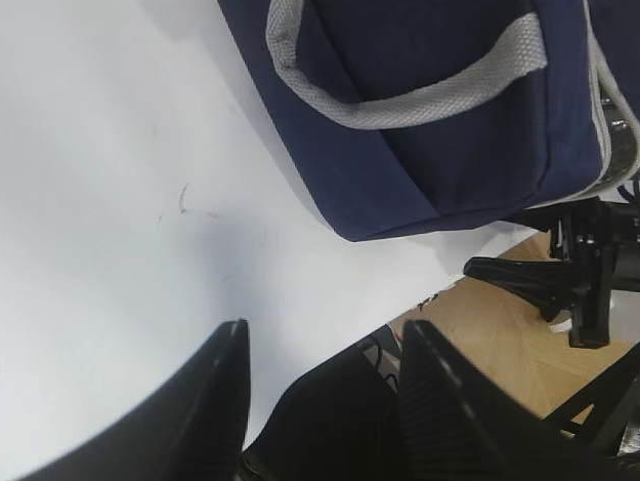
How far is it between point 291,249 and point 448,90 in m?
0.19

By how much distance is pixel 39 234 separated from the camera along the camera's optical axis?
31.9 cm

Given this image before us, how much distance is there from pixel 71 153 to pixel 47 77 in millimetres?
50

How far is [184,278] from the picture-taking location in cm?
35.1

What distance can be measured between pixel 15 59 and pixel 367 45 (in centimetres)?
22.3

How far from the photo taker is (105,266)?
0.33 m

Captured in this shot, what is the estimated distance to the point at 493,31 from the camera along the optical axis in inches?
7.97

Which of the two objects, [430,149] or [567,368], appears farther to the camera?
[567,368]

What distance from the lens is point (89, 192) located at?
1.081 feet

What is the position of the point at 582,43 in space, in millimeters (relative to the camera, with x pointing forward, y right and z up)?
(201, 105, 79)

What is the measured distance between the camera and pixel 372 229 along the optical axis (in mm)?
332

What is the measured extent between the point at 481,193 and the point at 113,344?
0.25m

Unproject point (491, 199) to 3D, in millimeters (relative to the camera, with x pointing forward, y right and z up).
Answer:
(242, 82, 20)

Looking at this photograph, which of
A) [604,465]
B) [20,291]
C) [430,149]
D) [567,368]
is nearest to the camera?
[604,465]

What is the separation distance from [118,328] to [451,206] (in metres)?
0.23

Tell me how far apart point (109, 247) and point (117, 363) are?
0.08 metres

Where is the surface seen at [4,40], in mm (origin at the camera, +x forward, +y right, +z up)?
(312, -197, 125)

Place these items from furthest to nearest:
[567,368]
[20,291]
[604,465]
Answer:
[567,368]
[20,291]
[604,465]

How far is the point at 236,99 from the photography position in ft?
1.19

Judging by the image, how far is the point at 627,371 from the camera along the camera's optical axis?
54.7cm

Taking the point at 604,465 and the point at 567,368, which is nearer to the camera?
the point at 604,465

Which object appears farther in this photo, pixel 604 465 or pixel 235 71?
pixel 235 71

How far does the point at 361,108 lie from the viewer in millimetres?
250
